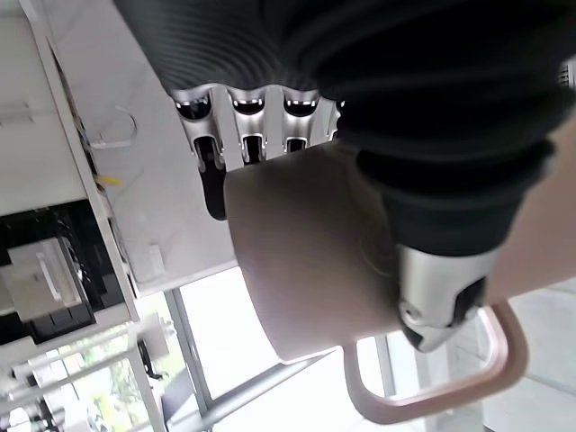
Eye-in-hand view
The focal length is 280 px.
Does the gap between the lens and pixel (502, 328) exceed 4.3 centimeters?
yes
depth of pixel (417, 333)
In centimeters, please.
9.1
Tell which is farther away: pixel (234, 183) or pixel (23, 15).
pixel (23, 15)
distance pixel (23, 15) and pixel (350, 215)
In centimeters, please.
180.9
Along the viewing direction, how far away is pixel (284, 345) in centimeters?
10.0
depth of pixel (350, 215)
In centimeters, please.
9.3
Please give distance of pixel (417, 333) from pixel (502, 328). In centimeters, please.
3.7
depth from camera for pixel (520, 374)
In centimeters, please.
11.1
